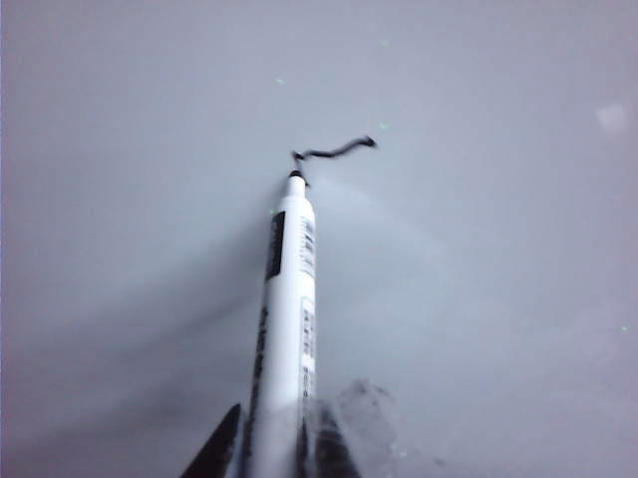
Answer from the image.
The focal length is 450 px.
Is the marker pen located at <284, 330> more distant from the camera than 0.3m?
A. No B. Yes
A. No
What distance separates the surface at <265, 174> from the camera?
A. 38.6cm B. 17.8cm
B. 17.8cm
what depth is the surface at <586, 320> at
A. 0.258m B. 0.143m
B. 0.143m
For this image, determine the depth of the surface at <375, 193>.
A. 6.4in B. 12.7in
A. 6.4in
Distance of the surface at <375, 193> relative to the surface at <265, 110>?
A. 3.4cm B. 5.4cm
B. 5.4cm
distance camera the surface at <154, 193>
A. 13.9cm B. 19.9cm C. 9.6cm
B. 19.9cm
